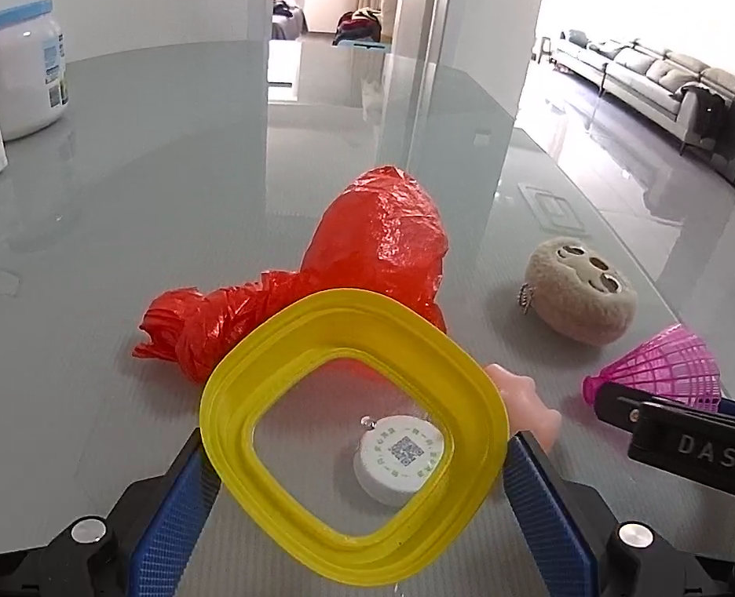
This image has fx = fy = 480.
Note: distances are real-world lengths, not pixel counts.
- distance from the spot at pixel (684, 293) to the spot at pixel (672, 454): 208 centimeters
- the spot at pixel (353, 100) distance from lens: 60 centimeters
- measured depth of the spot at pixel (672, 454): 13 centimeters
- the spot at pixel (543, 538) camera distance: 8 centimeters
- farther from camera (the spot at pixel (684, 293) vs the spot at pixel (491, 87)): the spot at pixel (491, 87)
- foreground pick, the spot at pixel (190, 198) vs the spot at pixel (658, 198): the spot at pixel (190, 198)
